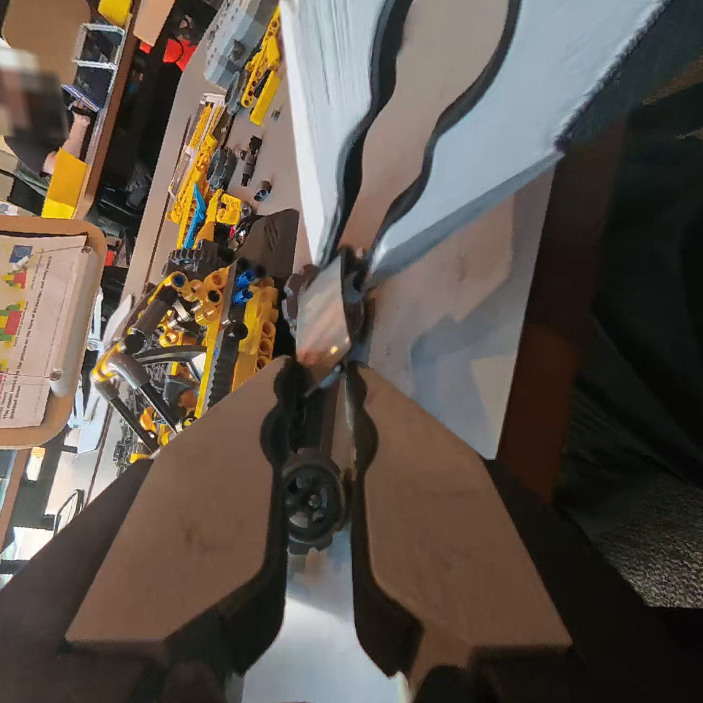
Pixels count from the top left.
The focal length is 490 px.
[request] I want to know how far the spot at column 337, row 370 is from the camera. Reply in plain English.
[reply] Maybe 5.2 inches.
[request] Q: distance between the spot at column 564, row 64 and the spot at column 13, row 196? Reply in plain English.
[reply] It comes to 168.7 inches.
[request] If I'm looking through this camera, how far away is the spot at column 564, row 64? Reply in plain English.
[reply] 3.9 inches or so.
